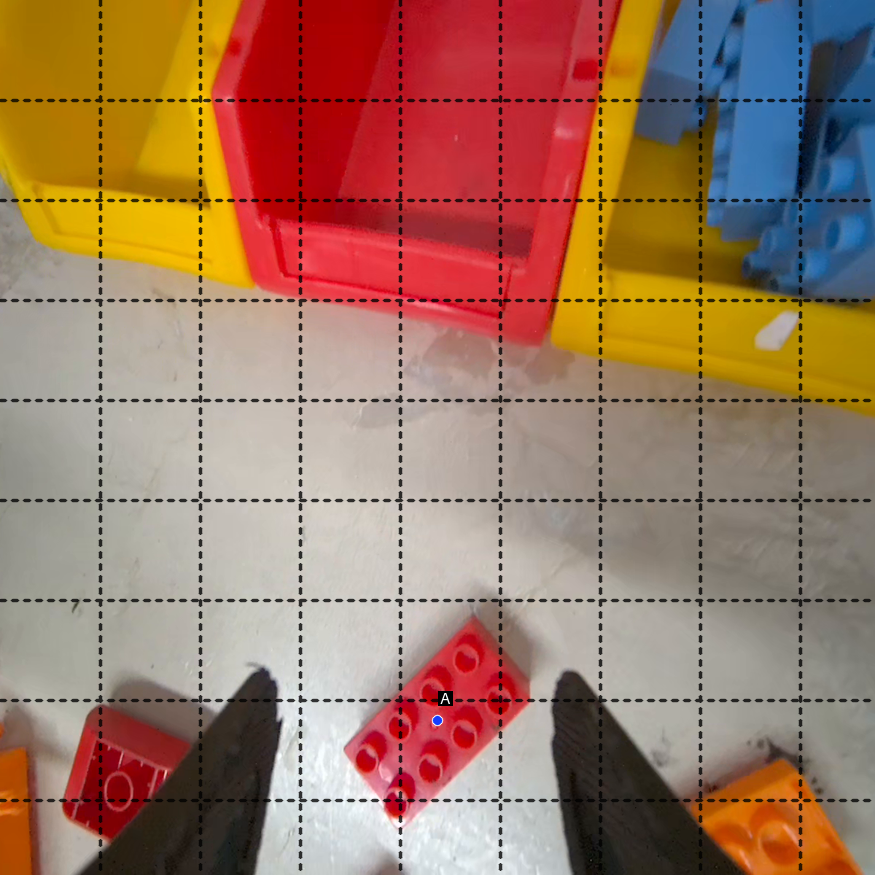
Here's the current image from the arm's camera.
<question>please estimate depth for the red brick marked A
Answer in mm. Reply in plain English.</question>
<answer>I'd estimate 178 mm.</answer>
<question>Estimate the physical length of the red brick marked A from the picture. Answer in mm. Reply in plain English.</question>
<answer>Around 68 mm long.</answer>
